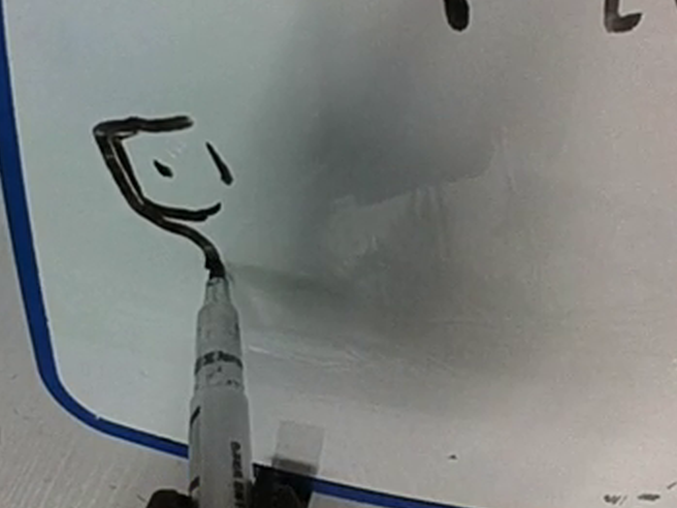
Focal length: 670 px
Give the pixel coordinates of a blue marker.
not visible
Depth reading at the spot at (478,169)?
4.5 inches
Find a white marker. Give the pixel, then the depth in inches.
(218,413), 4.1 inches
